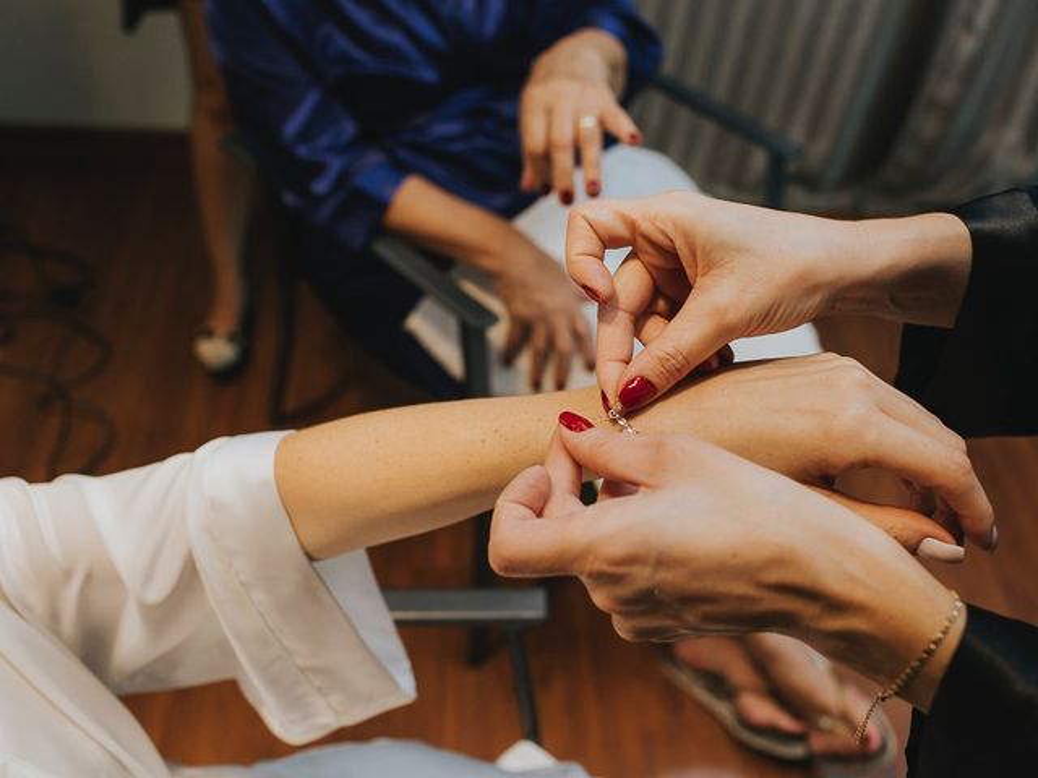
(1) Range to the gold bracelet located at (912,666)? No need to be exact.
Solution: Depth: 63 cm.
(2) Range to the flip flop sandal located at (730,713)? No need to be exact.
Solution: Depth: 110 cm.
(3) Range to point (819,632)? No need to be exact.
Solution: Depth: 63 cm.
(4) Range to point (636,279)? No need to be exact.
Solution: Depth: 74 cm.
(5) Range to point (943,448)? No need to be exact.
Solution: Depth: 67 cm.
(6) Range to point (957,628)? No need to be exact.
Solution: Depth: 63 cm.
